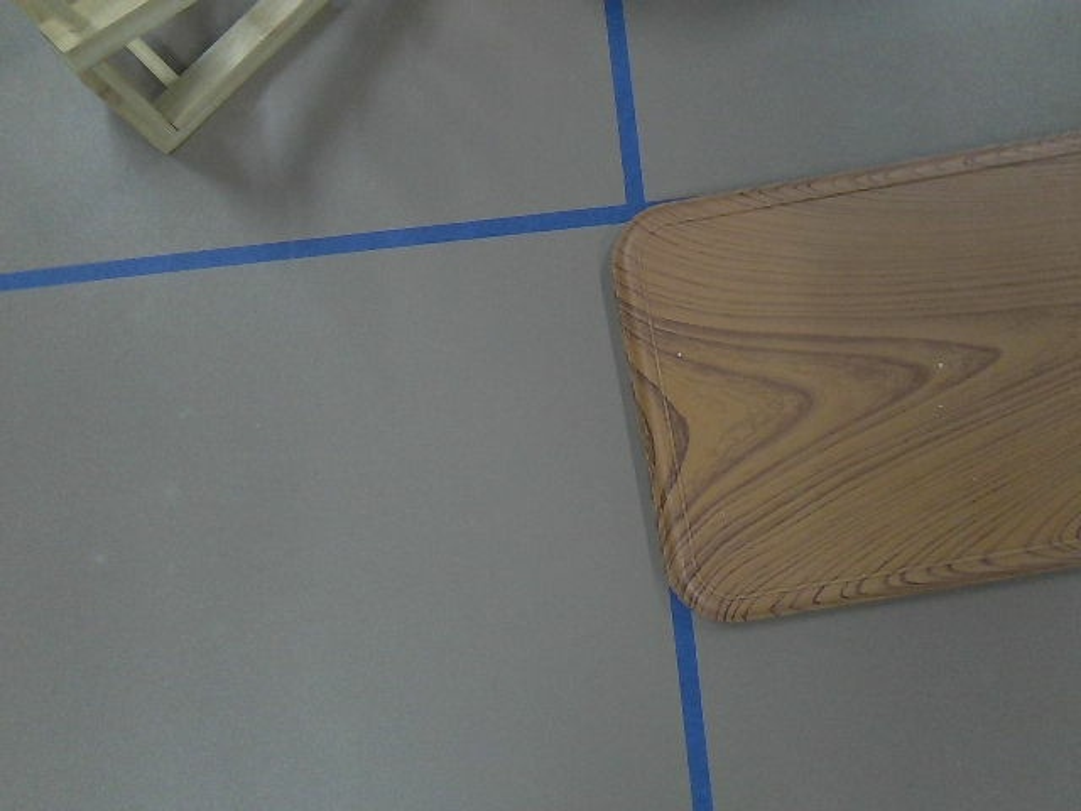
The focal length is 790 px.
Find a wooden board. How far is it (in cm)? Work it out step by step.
Pixel: (853, 345)
Endpoints: (841, 175), (913, 592)
Apparent size = √((913 − 841)² + (592 − 175)²) = 423 px
Real size ≈ 21.4 cm
Distance = focal length × real size / apparent size = 790 × 21.4 / 423 = 40.0 cm
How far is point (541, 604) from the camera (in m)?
0.41
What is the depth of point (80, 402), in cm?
42.9
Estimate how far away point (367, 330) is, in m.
0.42
